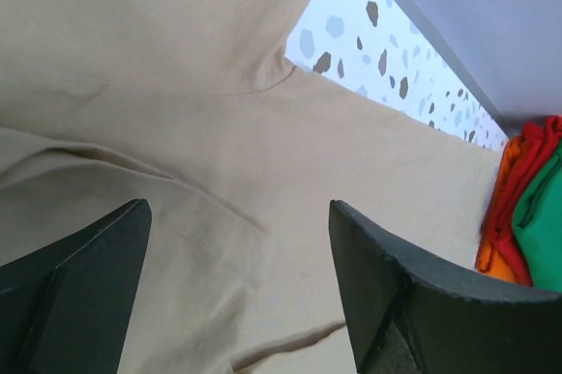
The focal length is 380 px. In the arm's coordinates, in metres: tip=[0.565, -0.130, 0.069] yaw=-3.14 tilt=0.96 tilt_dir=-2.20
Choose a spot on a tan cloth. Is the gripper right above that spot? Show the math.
Tan cloth: pixel (120, 35)
Spot straight below the gripper: (173, 184)
Offset right in the picture ~ -0.025 m
Offset up in the picture ~ 0.069 m
Picture right, in the arm's axes = (cos(yaw), sin(yaw)) = (cos(-3.14), sin(-3.14)) = (-1.000, -0.002)
Picture up, in the arm's axes = (-sin(yaw), cos(yaw)) = (0.002, -1.000)
Move = offset right * picture right + offset up * picture up = -0.025 * (-1.000, -0.002) + 0.069 * (0.002, -1.000) = (0.025, -0.069) m
Target = tip + move = (0.565, -0.130) + (0.025, -0.069) = (0.590, -0.199) m
Length of the move = sqrt(0.025**2 + (-0.069)**2) = 0.073 m
Lined up (within 0.02 m)? 0.073 >= 0.02, so no
